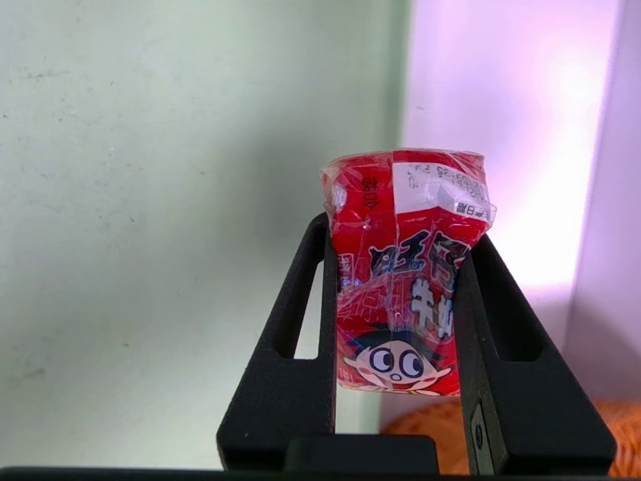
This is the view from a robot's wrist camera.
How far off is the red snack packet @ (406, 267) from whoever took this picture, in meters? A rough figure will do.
0.10 meters

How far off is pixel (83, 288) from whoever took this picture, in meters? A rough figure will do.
0.17 meters

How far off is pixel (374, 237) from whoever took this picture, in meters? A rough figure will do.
0.10 meters

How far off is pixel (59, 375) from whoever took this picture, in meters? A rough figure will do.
0.18 meters

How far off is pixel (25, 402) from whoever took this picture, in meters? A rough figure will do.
0.17 meters

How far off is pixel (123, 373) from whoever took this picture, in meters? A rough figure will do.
0.19 meters

